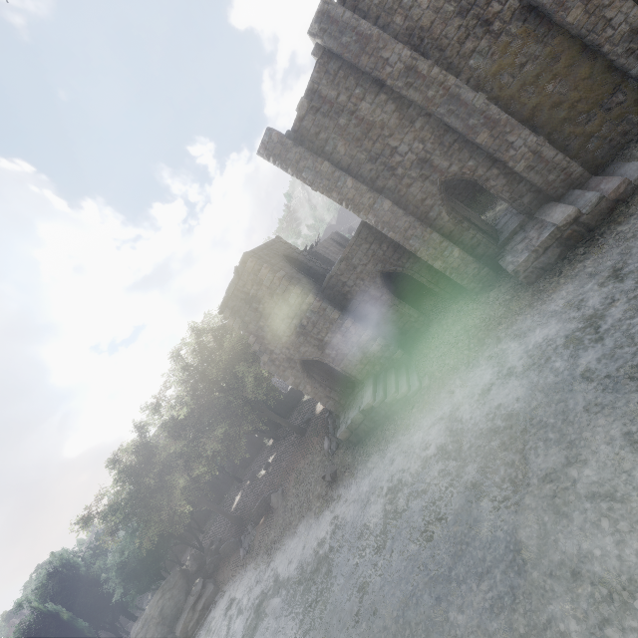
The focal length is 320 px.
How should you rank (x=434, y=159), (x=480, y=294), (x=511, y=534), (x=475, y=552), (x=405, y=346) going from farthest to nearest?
1. (x=405, y=346)
2. (x=480, y=294)
3. (x=434, y=159)
4. (x=475, y=552)
5. (x=511, y=534)

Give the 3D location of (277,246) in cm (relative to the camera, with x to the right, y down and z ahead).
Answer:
(-270, -472, 2081)

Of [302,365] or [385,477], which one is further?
[302,365]

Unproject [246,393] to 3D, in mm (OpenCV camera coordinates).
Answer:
(-5062, 5202, 22344)

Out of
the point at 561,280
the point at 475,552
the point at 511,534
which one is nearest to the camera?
the point at 511,534

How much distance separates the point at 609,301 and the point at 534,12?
10644mm

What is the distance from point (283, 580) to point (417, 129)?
2359 centimetres

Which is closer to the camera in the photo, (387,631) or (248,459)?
(387,631)

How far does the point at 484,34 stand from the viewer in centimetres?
1196

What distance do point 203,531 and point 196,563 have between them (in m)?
13.1

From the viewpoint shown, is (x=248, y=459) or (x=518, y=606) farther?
(x=248, y=459)

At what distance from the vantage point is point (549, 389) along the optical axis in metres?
10.2

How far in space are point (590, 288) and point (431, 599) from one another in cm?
1122

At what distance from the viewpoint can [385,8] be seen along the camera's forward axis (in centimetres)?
1224

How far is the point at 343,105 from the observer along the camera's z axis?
1384cm

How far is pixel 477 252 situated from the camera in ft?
49.8

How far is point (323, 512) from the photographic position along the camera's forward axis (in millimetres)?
17516

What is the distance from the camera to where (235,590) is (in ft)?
72.0

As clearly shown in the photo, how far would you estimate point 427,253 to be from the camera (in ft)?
50.2

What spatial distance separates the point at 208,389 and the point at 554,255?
67.2 feet

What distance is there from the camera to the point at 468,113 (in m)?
12.7

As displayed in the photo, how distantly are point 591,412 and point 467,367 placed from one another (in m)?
5.36

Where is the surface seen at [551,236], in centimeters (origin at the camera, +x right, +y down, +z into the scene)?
(890, -315, 1220)
